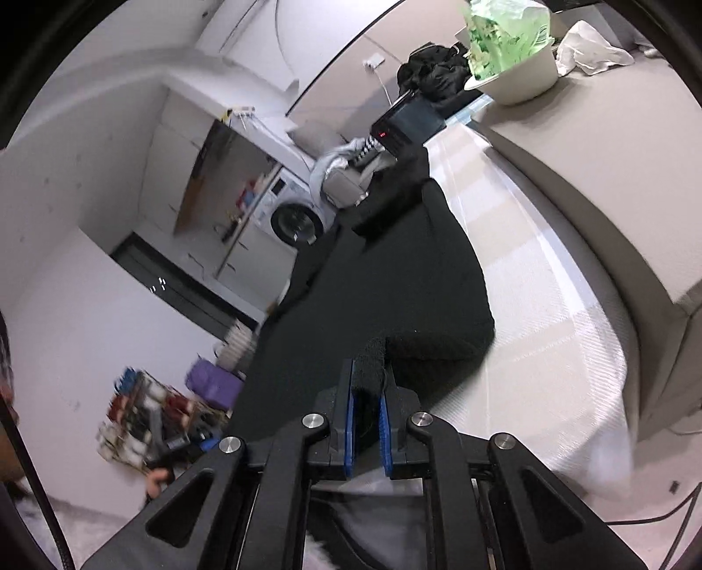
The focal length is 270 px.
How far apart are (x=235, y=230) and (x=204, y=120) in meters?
1.39

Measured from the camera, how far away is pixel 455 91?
1003 mm

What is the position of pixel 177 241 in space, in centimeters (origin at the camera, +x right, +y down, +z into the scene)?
(-272.2, -90.1, 324.0)

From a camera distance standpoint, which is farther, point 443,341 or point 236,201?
point 236,201

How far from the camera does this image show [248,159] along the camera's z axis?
8.723 feet

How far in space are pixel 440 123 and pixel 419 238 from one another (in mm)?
1002

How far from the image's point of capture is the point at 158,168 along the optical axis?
2.34 m

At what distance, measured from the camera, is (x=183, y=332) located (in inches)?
80.97

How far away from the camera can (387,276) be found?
0.33 m

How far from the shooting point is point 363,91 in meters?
2.13

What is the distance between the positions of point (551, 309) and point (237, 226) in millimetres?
3278

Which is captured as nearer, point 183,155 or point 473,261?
point 473,261

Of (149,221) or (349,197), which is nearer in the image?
(349,197)

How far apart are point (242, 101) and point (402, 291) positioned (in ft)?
9.15

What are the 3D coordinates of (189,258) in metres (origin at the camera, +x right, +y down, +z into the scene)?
(-2.511, -0.652, 3.318)

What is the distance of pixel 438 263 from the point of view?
254 mm

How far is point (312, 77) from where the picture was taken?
2.07 metres

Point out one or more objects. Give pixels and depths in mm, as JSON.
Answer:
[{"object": "black garment", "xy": [386, 281], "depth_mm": 329}]
